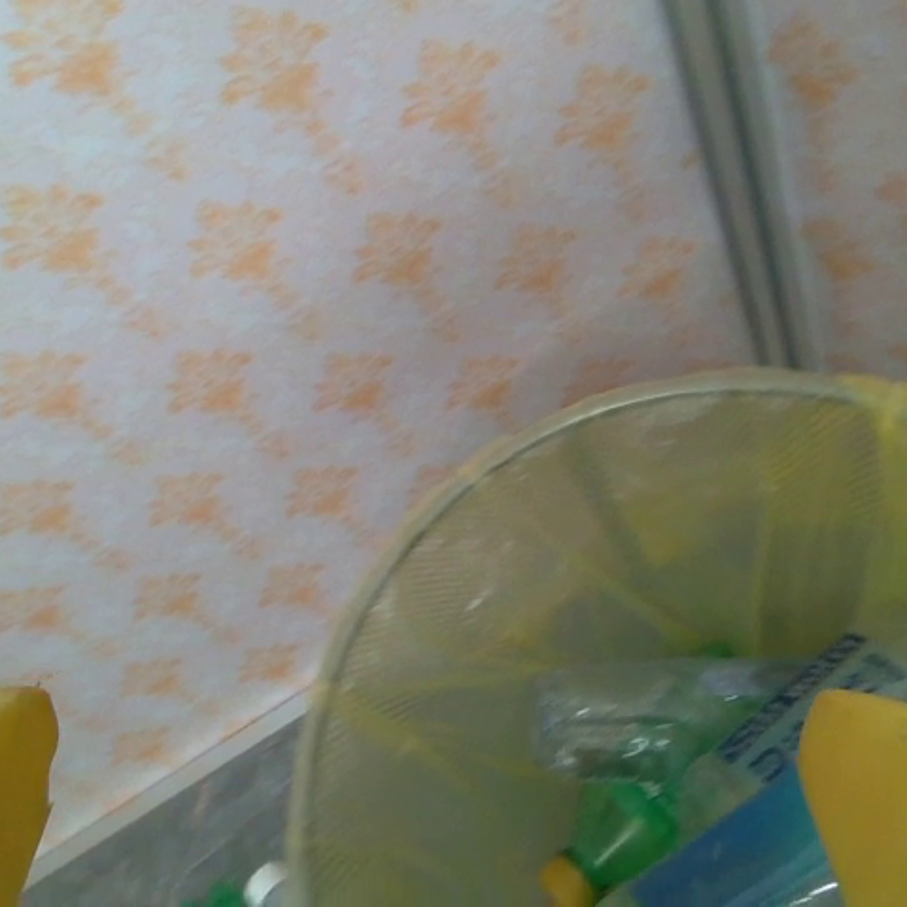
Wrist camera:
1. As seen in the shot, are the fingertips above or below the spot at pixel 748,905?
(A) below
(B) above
B
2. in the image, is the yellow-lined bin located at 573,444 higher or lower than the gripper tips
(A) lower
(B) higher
B
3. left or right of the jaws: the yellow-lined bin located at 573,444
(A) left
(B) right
B
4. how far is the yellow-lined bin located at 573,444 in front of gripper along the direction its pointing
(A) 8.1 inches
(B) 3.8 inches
A
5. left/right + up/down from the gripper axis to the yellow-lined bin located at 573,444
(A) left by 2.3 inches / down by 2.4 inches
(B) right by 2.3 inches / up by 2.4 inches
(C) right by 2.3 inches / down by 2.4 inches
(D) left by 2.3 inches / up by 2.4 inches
C
